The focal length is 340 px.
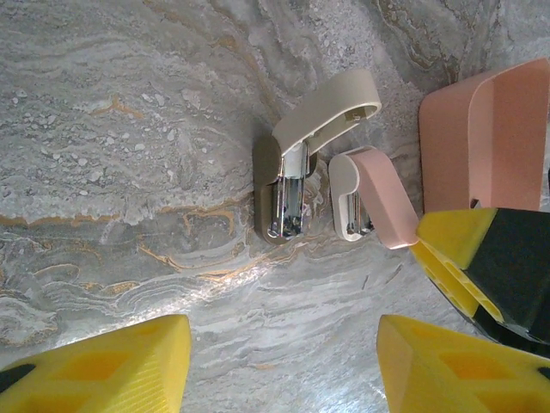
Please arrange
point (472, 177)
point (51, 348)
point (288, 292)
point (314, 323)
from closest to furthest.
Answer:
point (51, 348)
point (288, 292)
point (314, 323)
point (472, 177)

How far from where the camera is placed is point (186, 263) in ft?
0.594

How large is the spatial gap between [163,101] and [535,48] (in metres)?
0.401

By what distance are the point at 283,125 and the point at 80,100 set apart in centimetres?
8.9

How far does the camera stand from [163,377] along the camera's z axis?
75mm

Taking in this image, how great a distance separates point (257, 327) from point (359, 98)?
15.5 centimetres

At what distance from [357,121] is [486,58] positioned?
24.4 centimetres

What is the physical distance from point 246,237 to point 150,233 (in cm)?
5.5

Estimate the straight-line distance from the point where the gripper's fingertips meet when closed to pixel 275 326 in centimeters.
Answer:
14.2

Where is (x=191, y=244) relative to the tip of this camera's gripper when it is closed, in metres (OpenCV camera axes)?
(-0.048, -0.015, 0.087)

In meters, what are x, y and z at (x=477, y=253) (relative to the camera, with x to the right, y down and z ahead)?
(0.096, 0.022, 0.162)

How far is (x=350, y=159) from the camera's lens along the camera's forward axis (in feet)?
0.675

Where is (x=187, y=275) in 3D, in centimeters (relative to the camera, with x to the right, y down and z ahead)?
(-5.0, 3.7, 18.3)

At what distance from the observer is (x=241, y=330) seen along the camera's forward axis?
8.32 inches

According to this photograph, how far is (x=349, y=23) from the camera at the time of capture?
20.9 cm

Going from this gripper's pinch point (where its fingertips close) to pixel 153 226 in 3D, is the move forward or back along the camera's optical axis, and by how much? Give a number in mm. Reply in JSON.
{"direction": "forward", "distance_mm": 74}

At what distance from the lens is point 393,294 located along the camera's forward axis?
0.299m

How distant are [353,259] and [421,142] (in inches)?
4.34

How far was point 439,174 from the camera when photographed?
26.7cm

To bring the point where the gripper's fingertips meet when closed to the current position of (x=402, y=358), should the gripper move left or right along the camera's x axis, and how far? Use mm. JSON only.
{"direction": "right", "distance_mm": 26}

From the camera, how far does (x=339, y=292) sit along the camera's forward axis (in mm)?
257

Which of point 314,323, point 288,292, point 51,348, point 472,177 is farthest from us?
point 472,177

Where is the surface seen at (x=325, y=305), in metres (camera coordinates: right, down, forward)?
(0.034, 0.073, 0.250)

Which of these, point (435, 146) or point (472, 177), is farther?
point (472, 177)

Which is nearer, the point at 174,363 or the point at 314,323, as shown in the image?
the point at 174,363

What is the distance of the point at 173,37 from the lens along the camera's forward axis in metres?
0.154

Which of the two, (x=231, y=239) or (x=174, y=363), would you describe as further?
(x=231, y=239)
